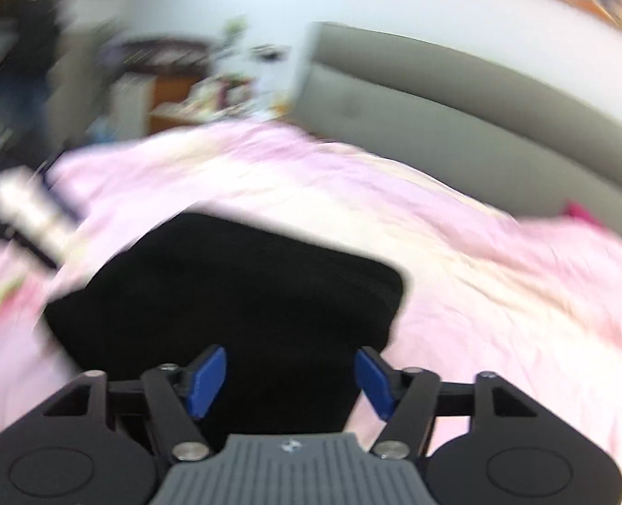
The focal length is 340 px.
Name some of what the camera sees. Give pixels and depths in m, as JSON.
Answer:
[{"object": "sheet", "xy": [502, 283], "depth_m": 0.551}]

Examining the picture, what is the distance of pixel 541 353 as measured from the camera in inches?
16.37

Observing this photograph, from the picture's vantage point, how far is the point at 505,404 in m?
0.07

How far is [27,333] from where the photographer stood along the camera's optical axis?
0.908 ft

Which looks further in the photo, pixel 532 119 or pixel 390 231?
pixel 532 119

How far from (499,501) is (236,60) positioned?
6.944 feet

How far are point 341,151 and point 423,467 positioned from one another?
1.10 metres

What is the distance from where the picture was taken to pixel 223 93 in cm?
165.3

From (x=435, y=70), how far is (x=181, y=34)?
175.3 cm

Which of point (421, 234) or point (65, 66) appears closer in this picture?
point (421, 234)

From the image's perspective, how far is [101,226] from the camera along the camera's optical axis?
1.587 feet

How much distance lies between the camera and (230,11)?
1632 mm

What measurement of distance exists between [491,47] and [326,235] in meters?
1.12

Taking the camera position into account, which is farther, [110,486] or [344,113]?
[344,113]

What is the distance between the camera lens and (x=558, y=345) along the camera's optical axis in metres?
0.43

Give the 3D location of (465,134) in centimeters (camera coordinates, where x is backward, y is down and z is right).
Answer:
(-105.1, -41.1, 53.7)

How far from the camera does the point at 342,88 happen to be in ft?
4.22

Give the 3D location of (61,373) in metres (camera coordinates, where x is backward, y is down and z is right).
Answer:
(-0.256, 0.117, -0.244)
